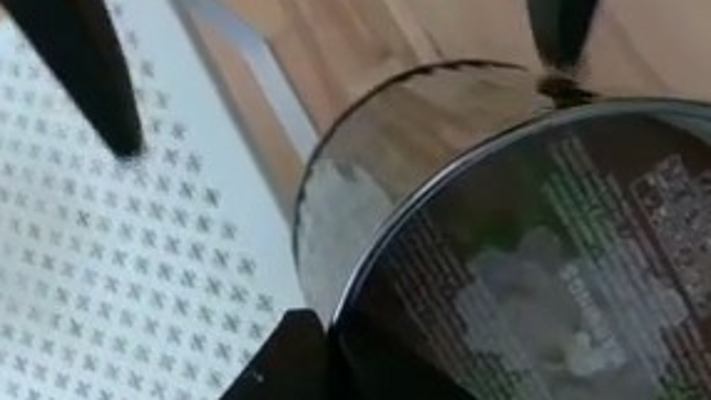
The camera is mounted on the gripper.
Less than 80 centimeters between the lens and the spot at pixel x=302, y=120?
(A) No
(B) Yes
B
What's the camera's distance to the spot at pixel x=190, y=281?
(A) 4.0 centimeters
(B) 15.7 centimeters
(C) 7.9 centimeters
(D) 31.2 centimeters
D
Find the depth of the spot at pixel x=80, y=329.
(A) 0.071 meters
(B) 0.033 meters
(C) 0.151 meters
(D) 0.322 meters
D
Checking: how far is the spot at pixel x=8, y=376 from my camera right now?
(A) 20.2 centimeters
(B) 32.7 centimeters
B
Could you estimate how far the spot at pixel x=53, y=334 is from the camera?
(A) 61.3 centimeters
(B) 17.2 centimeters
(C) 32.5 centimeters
C
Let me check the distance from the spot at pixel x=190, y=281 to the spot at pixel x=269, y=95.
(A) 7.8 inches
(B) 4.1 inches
A
